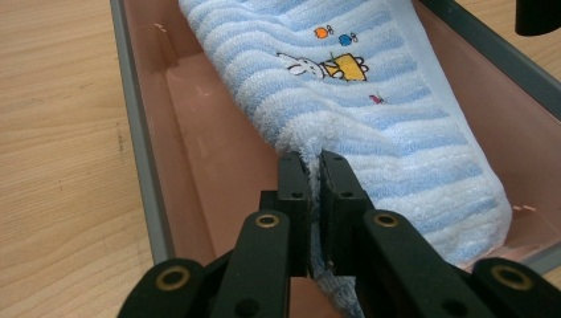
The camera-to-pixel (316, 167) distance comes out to 4 in.
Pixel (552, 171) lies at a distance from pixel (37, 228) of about 12 in.
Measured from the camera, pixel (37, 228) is 7 in away.
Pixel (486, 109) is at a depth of 7 in.
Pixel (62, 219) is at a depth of 7 in.
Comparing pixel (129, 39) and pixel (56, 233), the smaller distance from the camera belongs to pixel (129, 39).
